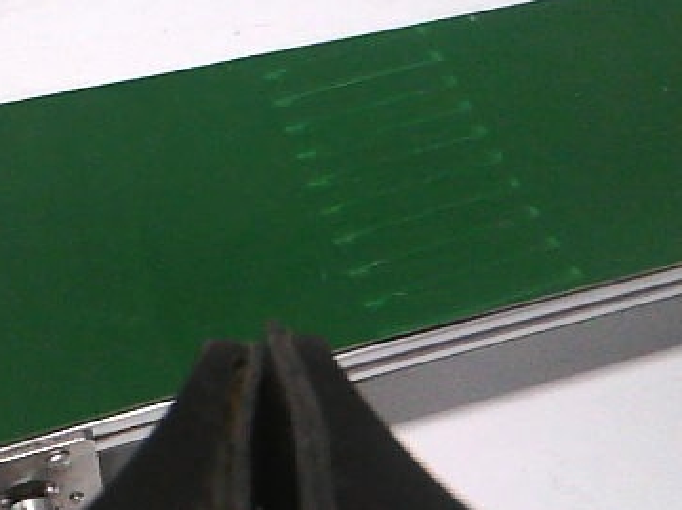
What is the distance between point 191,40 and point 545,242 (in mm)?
241

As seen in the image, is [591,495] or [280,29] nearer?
[591,495]

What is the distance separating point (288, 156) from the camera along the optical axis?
369mm

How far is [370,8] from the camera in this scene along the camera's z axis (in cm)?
52.8

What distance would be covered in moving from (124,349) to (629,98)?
9.22 inches

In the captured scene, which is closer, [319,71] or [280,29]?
[319,71]

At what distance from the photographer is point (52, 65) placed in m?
0.48

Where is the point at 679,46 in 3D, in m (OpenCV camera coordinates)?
(0.148, -0.092, 0.424)

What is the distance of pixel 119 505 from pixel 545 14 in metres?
0.39

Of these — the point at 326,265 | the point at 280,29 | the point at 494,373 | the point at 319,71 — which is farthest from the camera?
the point at 280,29

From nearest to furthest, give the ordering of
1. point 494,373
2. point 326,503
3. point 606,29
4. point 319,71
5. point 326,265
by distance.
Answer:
point 326,503 → point 326,265 → point 494,373 → point 319,71 → point 606,29

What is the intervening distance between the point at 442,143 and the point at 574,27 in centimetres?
9.7

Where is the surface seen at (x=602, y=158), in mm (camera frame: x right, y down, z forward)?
(103, -39, 381)

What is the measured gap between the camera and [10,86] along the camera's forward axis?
0.47 metres

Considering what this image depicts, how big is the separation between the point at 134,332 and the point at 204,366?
8.58 inches

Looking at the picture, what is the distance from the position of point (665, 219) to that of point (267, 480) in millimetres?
289

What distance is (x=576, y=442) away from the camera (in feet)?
1.27

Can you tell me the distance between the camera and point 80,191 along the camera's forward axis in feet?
1.15

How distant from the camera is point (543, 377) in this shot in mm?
394

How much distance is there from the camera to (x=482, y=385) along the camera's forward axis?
380 millimetres

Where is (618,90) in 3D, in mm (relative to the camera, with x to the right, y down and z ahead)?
(117, -70, 405)

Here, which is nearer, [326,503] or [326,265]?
[326,503]

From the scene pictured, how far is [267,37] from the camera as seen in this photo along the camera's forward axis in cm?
50.7
